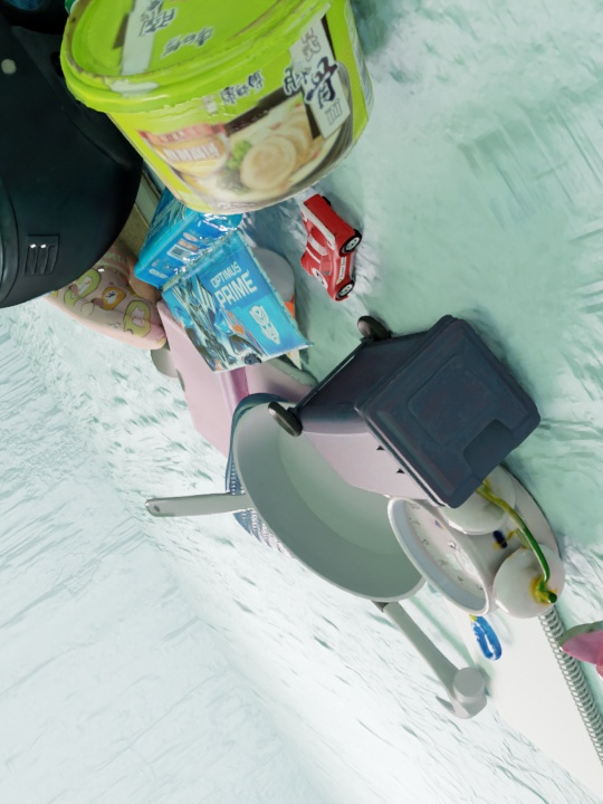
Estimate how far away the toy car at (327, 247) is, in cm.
67.2
